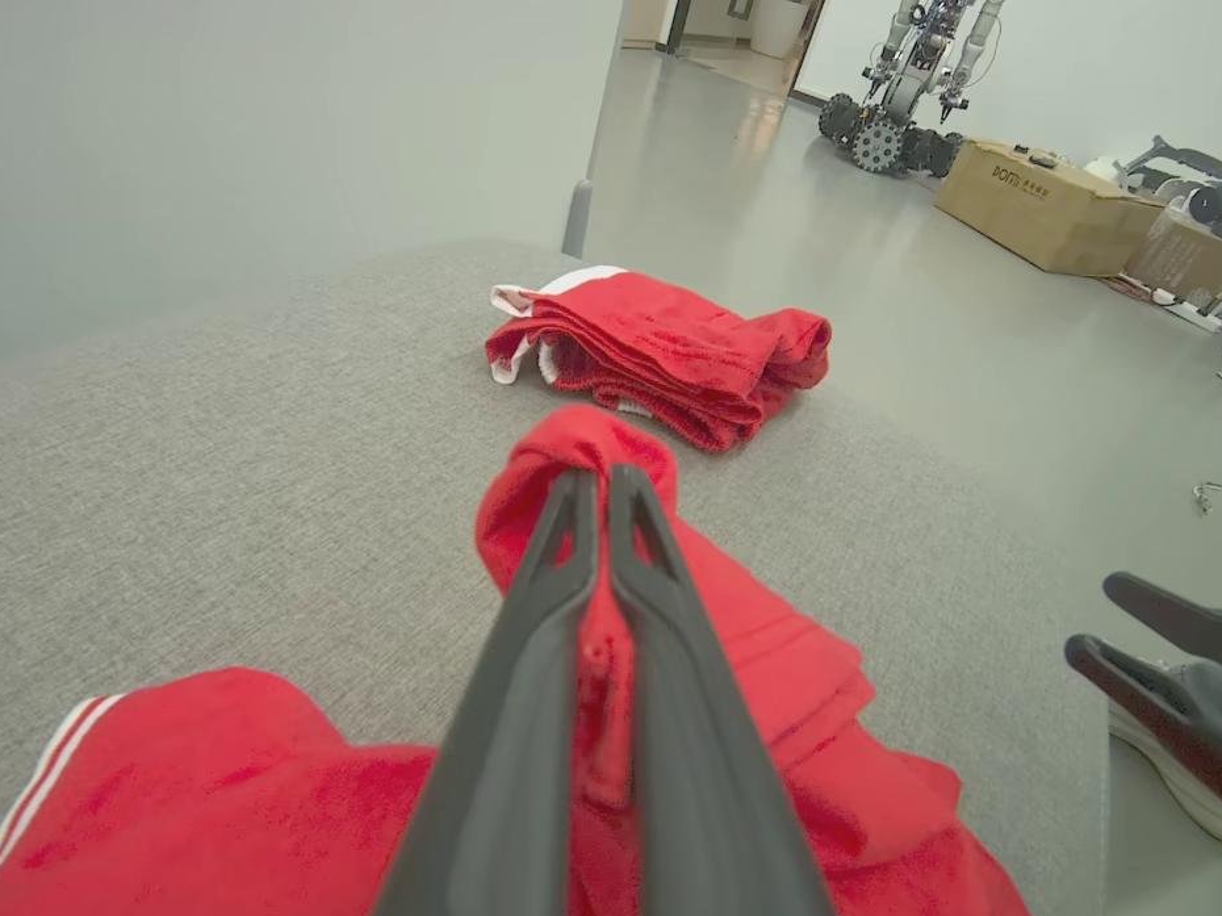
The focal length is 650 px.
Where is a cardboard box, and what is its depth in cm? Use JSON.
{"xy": [1051, 212], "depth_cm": 205.5}
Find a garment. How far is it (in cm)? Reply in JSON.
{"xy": [631, 339], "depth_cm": 29.8}
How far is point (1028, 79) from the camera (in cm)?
253.9
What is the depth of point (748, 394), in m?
0.304
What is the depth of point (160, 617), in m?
0.198
